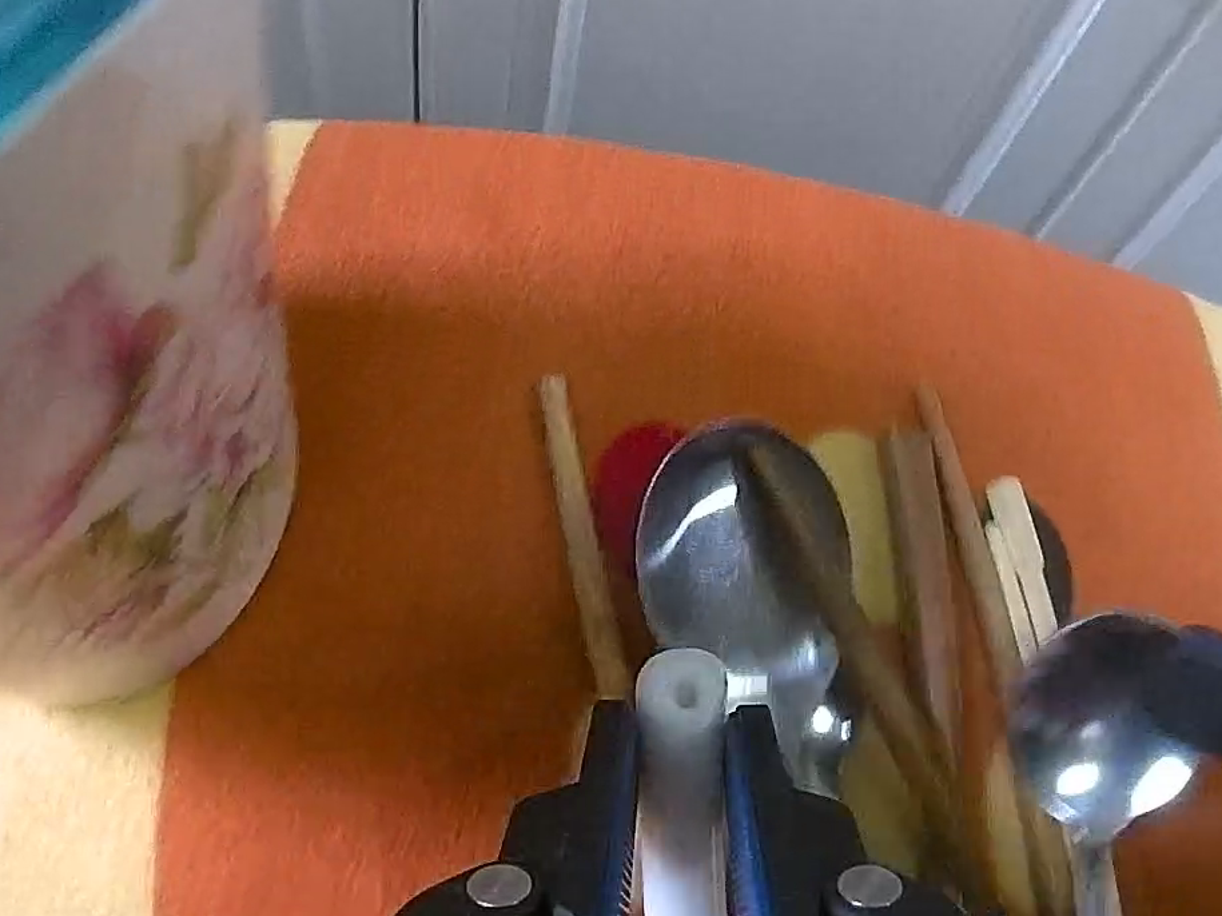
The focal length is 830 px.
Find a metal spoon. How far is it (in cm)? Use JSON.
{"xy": [712, 576], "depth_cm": 12.9}
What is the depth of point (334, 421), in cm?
15.1
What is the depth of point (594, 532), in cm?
15.3
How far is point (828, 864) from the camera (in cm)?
8.5
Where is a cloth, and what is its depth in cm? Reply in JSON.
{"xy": [22, 841], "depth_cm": 10.8}
